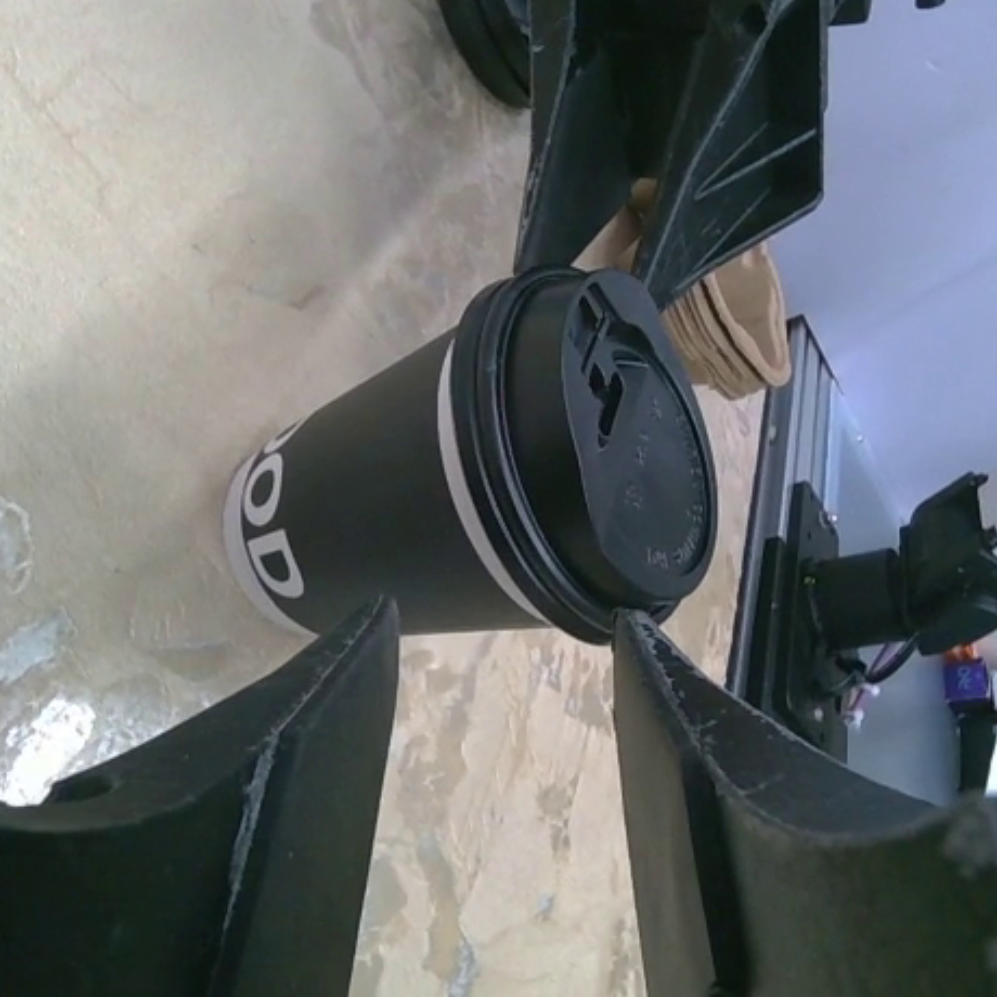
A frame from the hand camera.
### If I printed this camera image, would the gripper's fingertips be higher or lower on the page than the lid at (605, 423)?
Lower

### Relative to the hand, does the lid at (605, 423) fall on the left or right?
Right

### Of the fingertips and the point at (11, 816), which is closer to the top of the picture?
The fingertips

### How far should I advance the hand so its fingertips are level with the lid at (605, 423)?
Approximately 55 millimeters

